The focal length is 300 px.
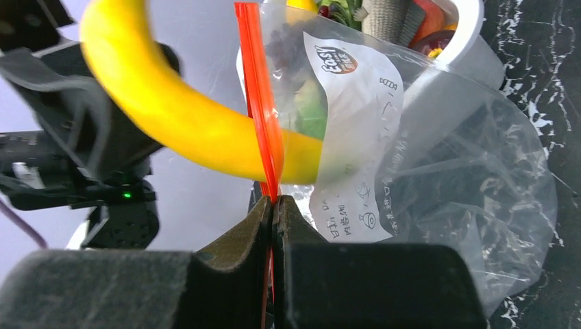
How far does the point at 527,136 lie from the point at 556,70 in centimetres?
7.2

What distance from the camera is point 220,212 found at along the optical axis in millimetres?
817

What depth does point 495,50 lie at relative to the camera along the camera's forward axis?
0.35 metres

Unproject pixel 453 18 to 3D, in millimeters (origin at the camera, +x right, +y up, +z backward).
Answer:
(195, 180, -353)

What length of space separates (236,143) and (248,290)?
0.11m

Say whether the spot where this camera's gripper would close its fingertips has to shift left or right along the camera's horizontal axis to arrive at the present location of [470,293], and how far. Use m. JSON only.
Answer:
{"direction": "right", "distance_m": 0.027}

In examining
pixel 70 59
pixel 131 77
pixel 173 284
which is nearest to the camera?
pixel 173 284

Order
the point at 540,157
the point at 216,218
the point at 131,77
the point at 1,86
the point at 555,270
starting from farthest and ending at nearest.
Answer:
the point at 216,218, the point at 1,86, the point at 540,157, the point at 555,270, the point at 131,77

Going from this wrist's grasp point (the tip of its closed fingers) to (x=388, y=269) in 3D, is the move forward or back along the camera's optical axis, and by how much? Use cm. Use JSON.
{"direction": "back", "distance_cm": 11.7}

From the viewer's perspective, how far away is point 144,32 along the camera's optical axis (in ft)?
0.48

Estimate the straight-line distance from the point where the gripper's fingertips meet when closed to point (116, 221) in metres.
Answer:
0.23

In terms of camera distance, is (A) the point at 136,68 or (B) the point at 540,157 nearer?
(A) the point at 136,68

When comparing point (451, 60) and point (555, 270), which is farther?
point (555, 270)

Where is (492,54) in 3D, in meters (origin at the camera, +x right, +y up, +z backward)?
(0.204, 0.114, -0.297)

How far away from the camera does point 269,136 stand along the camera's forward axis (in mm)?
135

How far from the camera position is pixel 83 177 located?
289mm

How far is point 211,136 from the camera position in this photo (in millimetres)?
149

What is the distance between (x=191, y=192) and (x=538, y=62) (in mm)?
712

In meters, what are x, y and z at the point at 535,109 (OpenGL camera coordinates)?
(0.257, 0.061, -0.309)

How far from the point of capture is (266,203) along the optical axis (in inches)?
5.06

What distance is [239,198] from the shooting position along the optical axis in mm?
841

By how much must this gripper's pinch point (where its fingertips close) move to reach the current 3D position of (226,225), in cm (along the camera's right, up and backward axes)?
(-17.2, -14.5, -68.0)

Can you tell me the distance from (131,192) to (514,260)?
1.294 feet

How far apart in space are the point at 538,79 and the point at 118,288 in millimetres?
410

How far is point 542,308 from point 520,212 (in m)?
0.09

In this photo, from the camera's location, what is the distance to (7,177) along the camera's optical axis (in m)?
0.25

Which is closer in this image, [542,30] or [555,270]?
[555,270]
